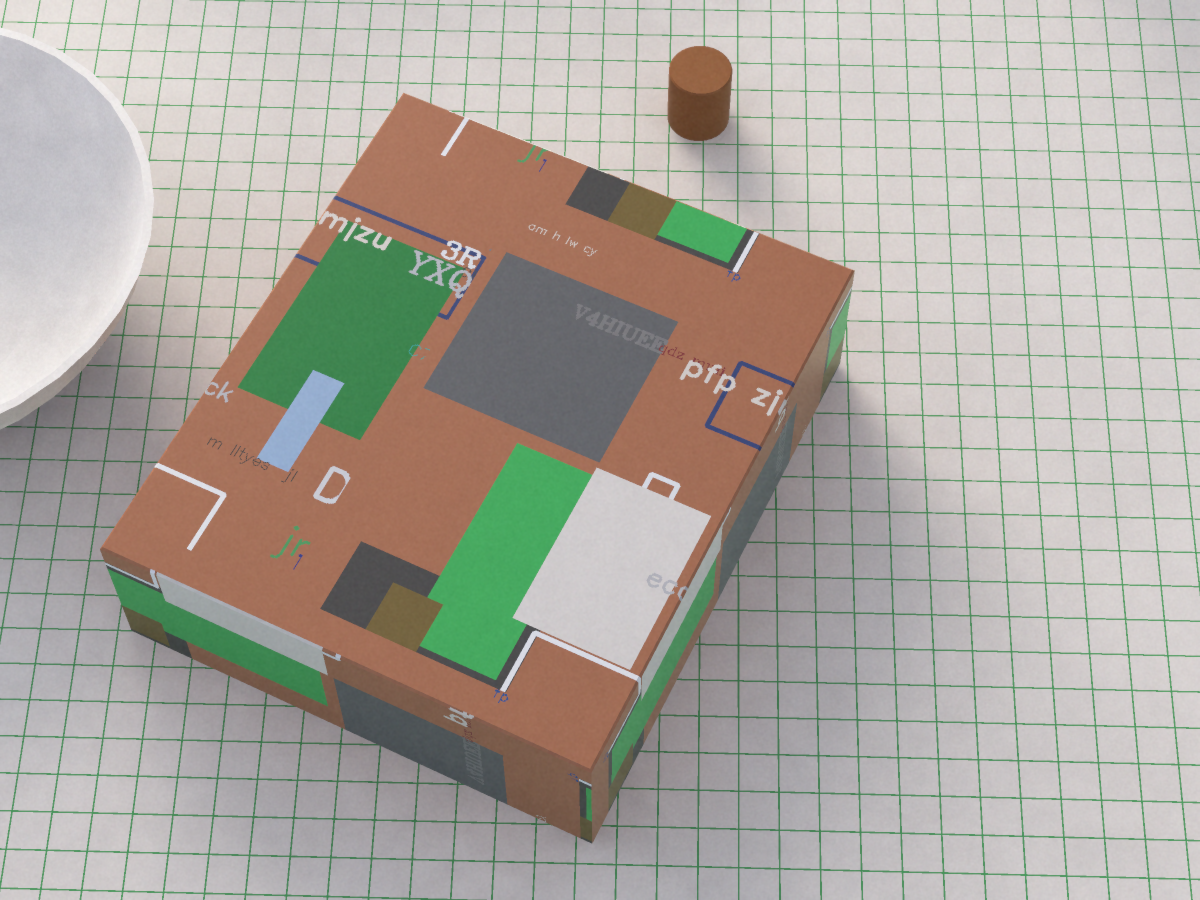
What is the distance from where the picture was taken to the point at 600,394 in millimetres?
775

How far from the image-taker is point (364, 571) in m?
0.744

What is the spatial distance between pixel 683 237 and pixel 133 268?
0.183 m

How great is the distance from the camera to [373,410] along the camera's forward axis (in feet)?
2.534

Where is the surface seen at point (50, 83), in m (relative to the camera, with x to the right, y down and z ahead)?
(-0.194, -0.130, 0.857)

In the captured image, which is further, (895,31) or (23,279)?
(895,31)

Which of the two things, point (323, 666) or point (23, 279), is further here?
point (23, 279)

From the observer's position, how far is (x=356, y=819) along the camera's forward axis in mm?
767

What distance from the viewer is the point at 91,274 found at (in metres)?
0.852

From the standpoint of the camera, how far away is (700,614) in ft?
2.568

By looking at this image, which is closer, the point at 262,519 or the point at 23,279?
the point at 262,519

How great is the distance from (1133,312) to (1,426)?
0.394 metres

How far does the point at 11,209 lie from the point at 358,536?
220 mm

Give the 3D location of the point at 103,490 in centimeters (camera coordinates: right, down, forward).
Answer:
(-17.0, 1.4, 82.6)

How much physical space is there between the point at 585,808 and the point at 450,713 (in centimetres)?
5.2

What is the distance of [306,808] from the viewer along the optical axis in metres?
0.769

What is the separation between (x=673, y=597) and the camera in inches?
29.10

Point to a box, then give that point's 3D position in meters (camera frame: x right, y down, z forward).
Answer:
(485, 460), at (-0.036, 0.003, 0.763)
